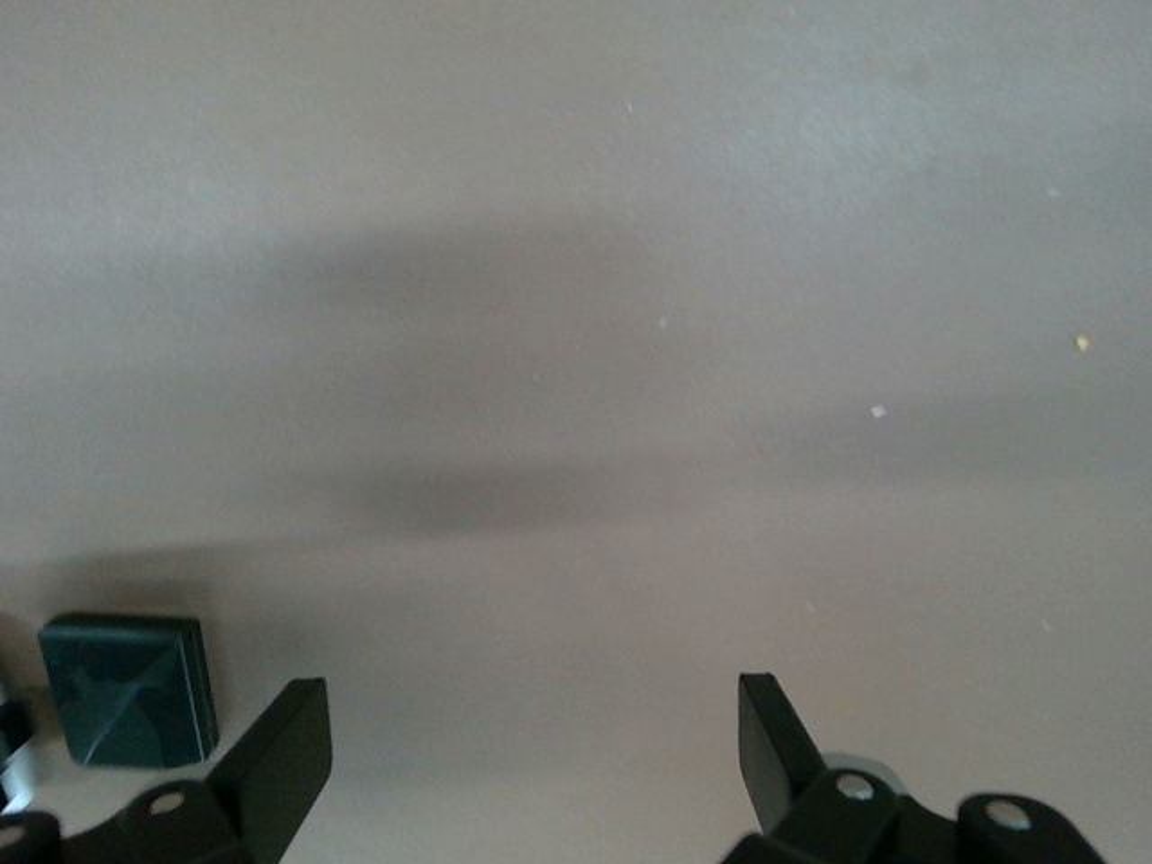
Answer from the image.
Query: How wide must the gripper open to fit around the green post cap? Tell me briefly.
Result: Just about 8 cm.
